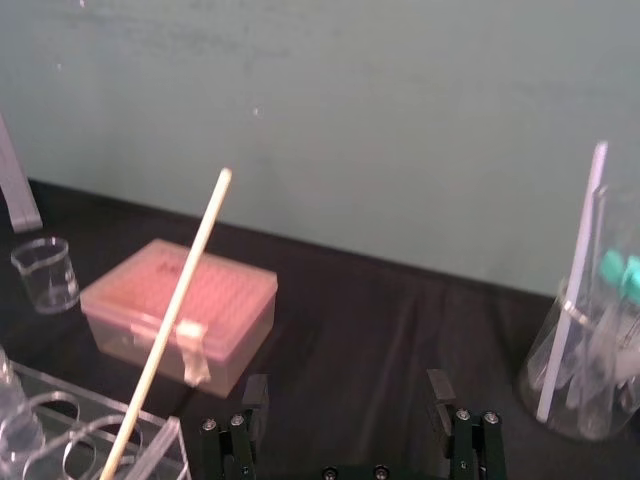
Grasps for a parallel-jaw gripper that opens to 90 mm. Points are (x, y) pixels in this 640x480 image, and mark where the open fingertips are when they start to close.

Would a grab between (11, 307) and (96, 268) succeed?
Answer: Yes

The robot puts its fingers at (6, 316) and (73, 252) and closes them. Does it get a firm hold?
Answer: Yes

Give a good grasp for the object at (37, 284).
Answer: [[7, 293], [90, 269]]

